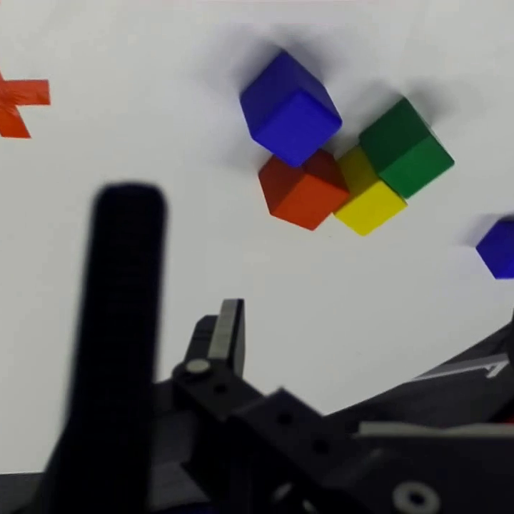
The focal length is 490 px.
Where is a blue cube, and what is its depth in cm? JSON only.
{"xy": [290, 110], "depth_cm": 32.4}
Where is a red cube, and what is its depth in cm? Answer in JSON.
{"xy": [303, 191], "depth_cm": 38.6}
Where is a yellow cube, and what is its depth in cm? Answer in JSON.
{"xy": [367, 203], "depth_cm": 41.5}
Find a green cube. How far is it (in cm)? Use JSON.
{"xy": [405, 149], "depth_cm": 38.2}
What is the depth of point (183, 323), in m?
0.58
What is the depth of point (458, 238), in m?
0.58
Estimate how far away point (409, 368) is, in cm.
86.2
